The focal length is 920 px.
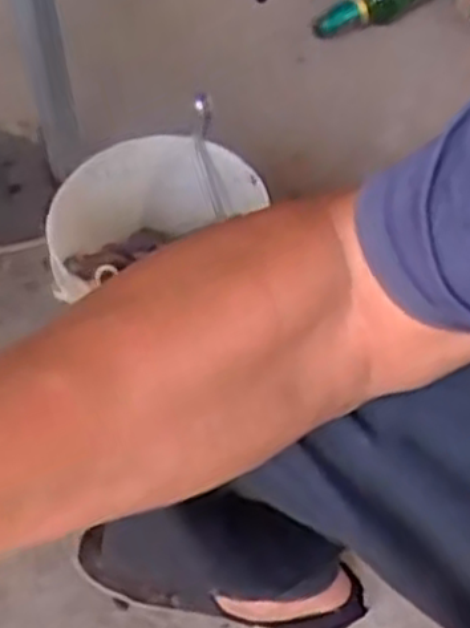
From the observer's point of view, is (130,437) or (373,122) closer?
(130,437)

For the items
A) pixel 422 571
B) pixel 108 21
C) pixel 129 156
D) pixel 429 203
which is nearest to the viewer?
pixel 429 203

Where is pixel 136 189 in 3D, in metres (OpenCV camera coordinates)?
(-0.101, -0.127, 0.949)

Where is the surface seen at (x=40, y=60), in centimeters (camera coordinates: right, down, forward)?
(-20.6, -26.9, 99.7)

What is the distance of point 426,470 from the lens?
0.40 meters

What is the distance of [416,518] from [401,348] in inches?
3.95

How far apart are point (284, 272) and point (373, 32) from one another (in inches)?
39.49

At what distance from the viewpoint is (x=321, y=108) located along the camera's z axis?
1195 millimetres

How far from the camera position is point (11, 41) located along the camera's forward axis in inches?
50.85

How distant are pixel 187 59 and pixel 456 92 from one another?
38.3 cm

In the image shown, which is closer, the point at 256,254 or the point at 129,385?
the point at 129,385

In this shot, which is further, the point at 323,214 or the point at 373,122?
the point at 373,122

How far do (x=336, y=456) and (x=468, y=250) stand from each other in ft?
0.45

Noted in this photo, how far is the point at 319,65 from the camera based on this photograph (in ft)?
4.01

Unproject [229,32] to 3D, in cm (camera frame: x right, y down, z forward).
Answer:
(-0.8, -40.0, 132.5)

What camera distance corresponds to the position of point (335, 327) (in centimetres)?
32.9

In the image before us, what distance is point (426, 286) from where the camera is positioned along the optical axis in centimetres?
30.7

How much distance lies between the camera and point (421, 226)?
304 millimetres

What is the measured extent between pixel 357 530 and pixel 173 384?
16.2cm

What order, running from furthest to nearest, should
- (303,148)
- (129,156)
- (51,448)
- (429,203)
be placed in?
(303,148)
(129,156)
(429,203)
(51,448)

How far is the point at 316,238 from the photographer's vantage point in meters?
0.32

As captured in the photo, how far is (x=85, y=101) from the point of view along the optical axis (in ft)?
4.14

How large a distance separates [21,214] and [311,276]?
2.761 feet
